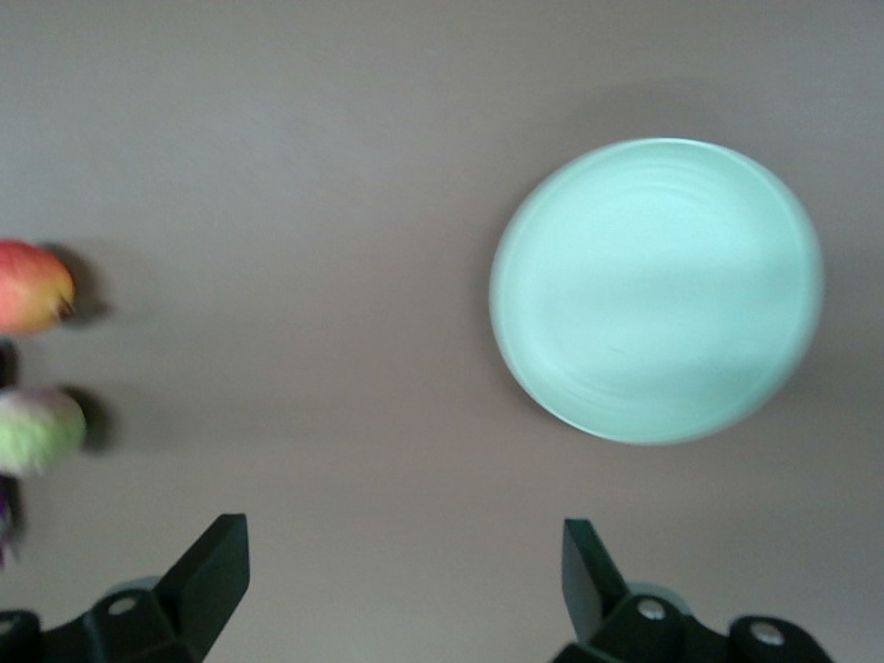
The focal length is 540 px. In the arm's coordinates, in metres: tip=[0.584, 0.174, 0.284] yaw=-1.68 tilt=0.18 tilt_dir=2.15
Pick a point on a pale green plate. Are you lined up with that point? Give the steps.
Pale green plate: at (658, 272)
Where the gripper would land: (477, 327)
Error right in the picture ~ 0.138 m
Error up in the picture ~ 0.046 m
Picture right, in the arm's axes = (cos(yaw), sin(yaw)) = (cos(-1.68), sin(-1.68)) = (-0.109, -0.994)
Picture up, in the arm's axes = (-sin(yaw), cos(yaw)) = (0.994, -0.109)
Move = error right * picture right + error up * picture up = 0.138 * (-0.109, -0.994) + 0.046 * (0.994, -0.109) = (0.031, -0.142) m
Target = tip + move = (0.584, 0.174) + (0.031, -0.142) = (0.615, 0.032) m
Distance to move = sqrt(0.031**2 + (-0.142)**2) = 0.145 m
Lined up (within 0.02 m)? 0.145 >= 0.02, so no
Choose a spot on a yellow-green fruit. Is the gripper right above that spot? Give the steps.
Yellow-green fruit: at (42, 420)
Where the gripper would land: (477, 327)
Error right in the picture ~ -0.370 m
Error up in the picture ~ -0.078 m
Picture right, in the arm's axes = (cos(yaw), sin(yaw)) = (cos(-1.68), sin(-1.68)) = (-0.109, -0.994)
Picture up, in the arm's axes = (-sin(yaw), cos(yaw)) = (0.994, -0.109)
Move = error right * picture right + error up * picture up = -0.370 * (-0.109, -0.994) + (-0.078) * (0.994, -0.109) = (-0.037, 0.376) m
Target = tip + move = (0.584, 0.174) + (-0.037, 0.376) = (0.547, 0.550) m
Distance to move = sqrt((-0.037)**2 + 0.376**2) = 0.378 m
Lined up (within 0.02 m)? 0.378 >= 0.02, so no
